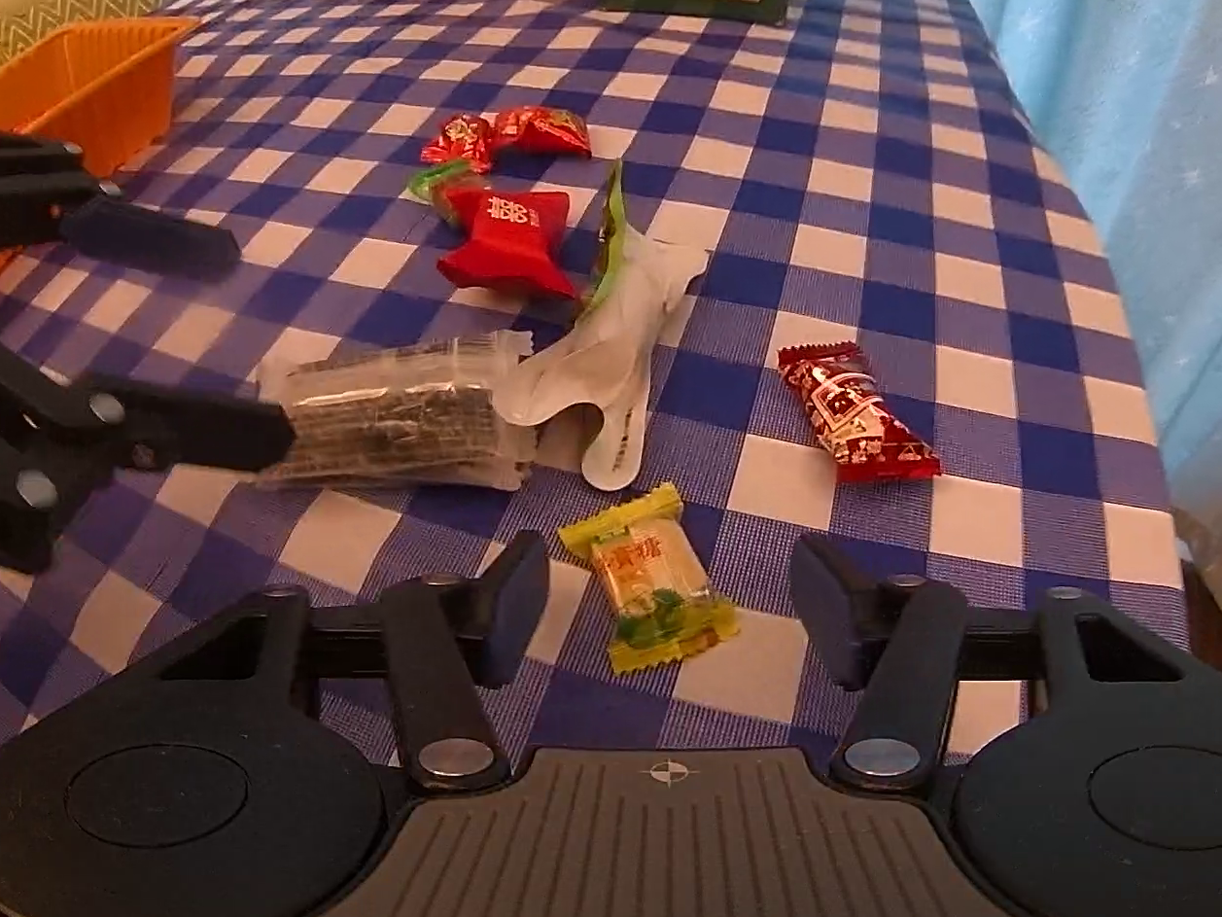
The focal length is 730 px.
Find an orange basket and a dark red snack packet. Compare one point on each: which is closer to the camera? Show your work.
Orange basket: at (94, 84), depth ≈ 27.0 cm
Dark red snack packet: at (855, 427), depth ≈ 19.1 cm
Compare the depths: 19.1 < 27.0
Closer: dark red snack packet
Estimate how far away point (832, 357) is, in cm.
21.2
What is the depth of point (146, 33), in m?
0.331
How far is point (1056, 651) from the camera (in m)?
0.071
